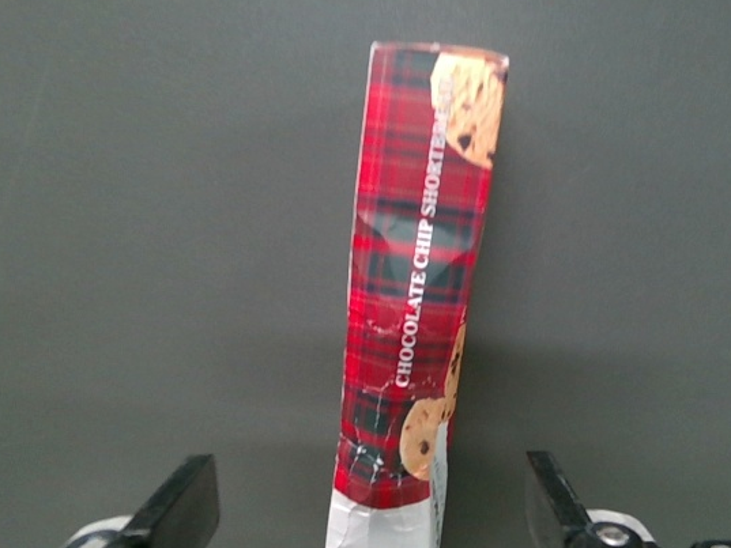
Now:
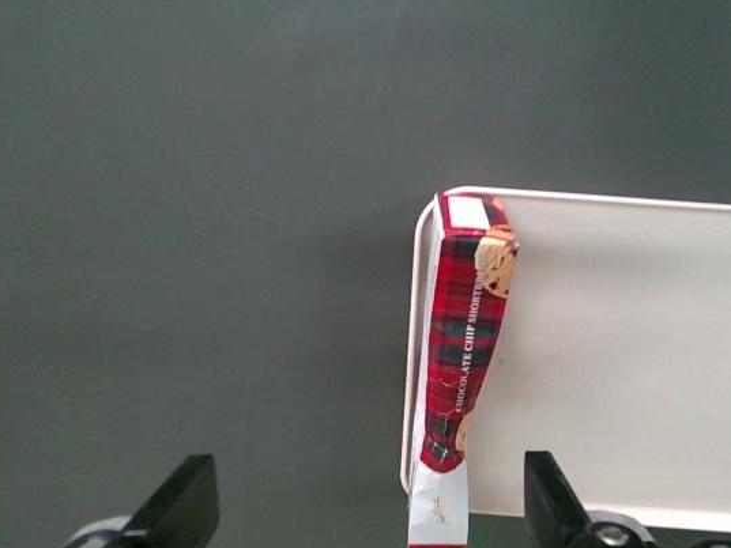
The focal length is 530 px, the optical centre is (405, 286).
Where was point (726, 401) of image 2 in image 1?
out of view
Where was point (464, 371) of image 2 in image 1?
moved
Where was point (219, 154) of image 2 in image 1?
[659, 62]
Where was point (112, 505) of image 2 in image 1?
out of view
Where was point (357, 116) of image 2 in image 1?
out of view
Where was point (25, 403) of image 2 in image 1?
[249, 444]
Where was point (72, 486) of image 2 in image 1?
out of view
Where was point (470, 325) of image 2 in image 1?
moved
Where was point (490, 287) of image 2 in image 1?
moved
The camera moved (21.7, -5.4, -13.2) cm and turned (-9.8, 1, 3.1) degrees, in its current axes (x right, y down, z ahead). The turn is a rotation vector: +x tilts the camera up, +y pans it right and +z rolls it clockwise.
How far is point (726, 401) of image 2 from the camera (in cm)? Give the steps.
Same point in image 1: out of view, so can't triangulate
Depth: about 38.2 cm
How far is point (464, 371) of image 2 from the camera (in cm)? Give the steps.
Same point in image 1: it moved, so can't triangulate
Depth: about 27.8 cm
